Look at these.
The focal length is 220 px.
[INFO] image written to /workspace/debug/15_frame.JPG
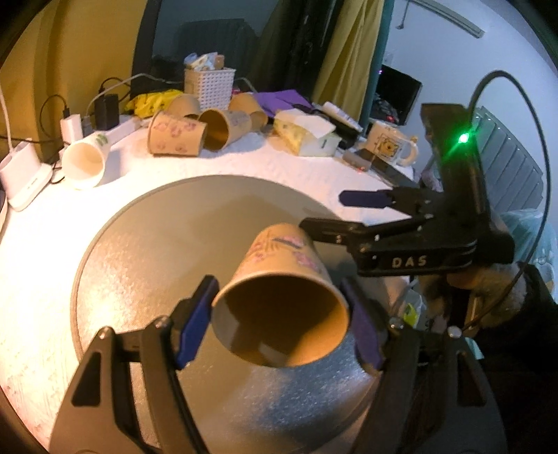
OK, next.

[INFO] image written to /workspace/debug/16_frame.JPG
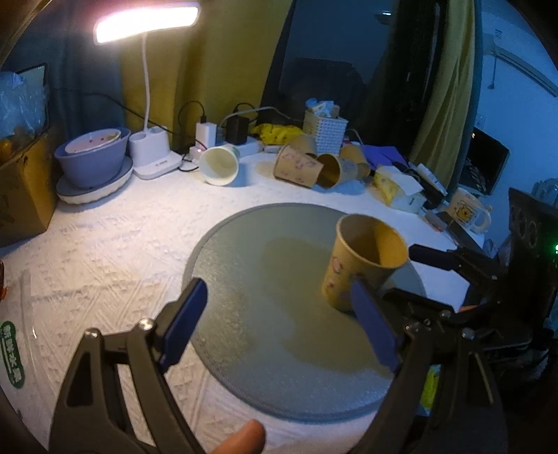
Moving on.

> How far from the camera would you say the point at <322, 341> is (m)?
0.18
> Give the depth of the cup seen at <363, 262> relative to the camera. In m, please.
0.15
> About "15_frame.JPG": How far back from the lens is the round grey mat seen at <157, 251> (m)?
0.18
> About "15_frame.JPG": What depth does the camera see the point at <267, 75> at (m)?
0.95
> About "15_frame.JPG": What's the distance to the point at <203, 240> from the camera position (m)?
0.20
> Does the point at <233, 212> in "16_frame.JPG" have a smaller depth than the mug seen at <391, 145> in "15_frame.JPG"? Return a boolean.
True
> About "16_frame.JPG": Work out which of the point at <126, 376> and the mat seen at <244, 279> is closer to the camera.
point at <126, 376>
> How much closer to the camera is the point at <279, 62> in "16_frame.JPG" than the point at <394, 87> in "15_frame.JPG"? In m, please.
0.82
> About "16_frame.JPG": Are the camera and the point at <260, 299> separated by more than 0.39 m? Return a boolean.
False
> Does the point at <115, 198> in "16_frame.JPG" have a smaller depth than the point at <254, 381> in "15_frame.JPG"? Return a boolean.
False
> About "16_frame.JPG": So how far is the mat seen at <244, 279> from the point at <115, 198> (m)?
0.27
